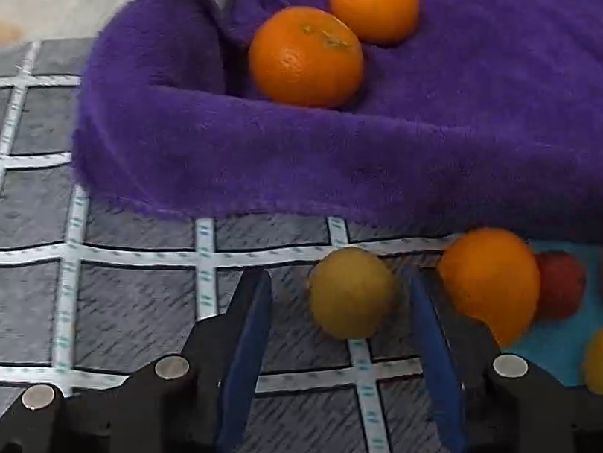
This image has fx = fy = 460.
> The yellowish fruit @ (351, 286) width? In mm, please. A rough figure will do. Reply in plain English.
The real width of the yellowish fruit @ (351, 286) is roughly 22 millimetres.
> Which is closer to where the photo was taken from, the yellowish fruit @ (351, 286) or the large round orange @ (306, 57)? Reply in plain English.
Of the yellowish fruit @ (351, 286) and the large round orange @ (306, 57), nearest the camera position is the yellowish fruit.
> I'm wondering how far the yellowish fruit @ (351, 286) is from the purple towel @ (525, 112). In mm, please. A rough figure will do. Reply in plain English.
Taking depth into account, the purple towel @ (525, 112) and the yellowish fruit @ (351, 286) are 120 millimetres apart.
